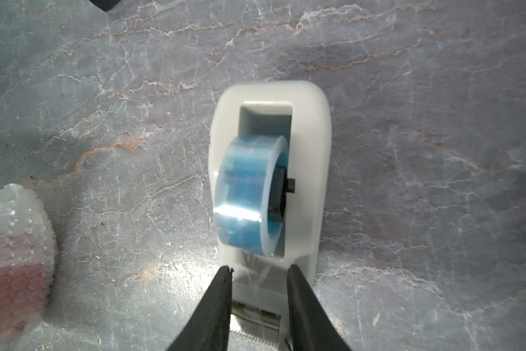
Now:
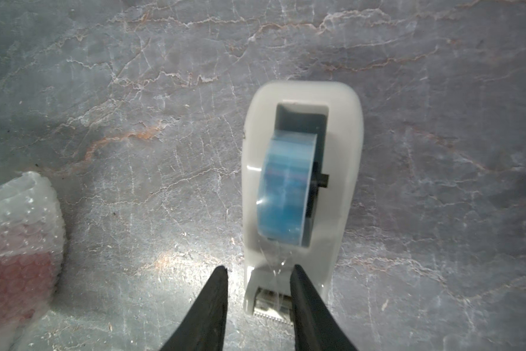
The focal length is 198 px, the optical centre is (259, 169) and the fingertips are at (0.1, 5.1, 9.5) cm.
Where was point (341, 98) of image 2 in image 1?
[305, 97]
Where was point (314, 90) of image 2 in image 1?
[277, 90]
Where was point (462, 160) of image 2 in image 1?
[453, 158]
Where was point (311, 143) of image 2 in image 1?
[271, 145]
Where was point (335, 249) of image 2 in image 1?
[312, 259]
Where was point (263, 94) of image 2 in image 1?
[227, 97]
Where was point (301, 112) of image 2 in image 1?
[267, 113]
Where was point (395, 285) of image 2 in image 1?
[387, 297]
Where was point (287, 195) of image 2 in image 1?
[246, 201]
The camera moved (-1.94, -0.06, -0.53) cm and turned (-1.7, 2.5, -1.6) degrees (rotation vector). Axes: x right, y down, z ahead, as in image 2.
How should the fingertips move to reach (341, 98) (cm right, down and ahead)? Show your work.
Match in image 1: (305, 97)
Lens distortion: small
Corrected for the turn = (305, 97) rotated by (1.7, -2.5, 1.6) degrees = (299, 92)
Disparity in x = 299 - 341 = -42 px
Pixels from centre = 299 - 259 = 40 px
Depth = (focal length · move right - pixels from centre · move ahead) / disparity = (198 · (-1.94) - 40 · (-0.53)) / (-42) = (-384.12 - (-21.2)) / (-42) = -362.92 / (-42) = 8.6 cm
Right of the camera ≈ 3.6 cm
Down from the camera ≈ -2.9 cm
Offset = (right, down, depth) - fingertips = (3.6, -2.9, 8.6) - (0.1, 5.1, 9.5) = (3.5, -8.0, -0.9) cm
Is that point where the fingertips would close? no
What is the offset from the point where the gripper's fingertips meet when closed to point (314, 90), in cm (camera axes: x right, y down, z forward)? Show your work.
Match in image 1: (277, 90)
Lens distortion: small
Corrected for the turn = (277, 90) rotated by (1.7, -2.5, 1.6) degrees = (271, 84)
Disparity in x = 271 - 314 = -43 px
Pixels from centre = 271 - 259 = 12 px
Depth = (focal length · move right - pixels from centre · move ahead) / disparity = (198 · (-1.94) - 12 · (-0.53)) / (-43) = (-384.12 - (-6.36)) / (-43) = -377.76 / (-43) = 8.8 cm
Right of the camera ≈ 2.4 cm
Down from the camera ≈ -3.3 cm
Offset = (right, down, depth) - fingertips = (2.4, -3.3, 8.8) - (0.1, 5.1, 9.5) = (2.3, -8.4, -0.7) cm
Is that point where the fingertips would close? no
